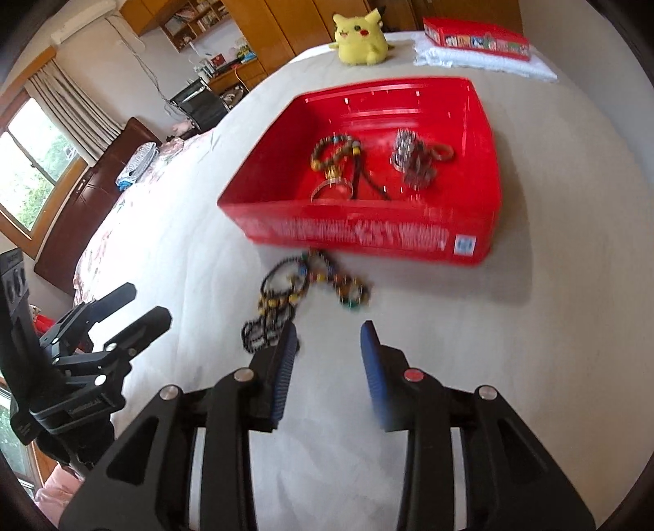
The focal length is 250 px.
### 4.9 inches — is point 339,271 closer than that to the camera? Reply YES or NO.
NO

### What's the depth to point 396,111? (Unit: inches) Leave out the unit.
11.4

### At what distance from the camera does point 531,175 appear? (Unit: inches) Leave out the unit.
7.5

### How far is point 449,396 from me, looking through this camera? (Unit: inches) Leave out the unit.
2.7

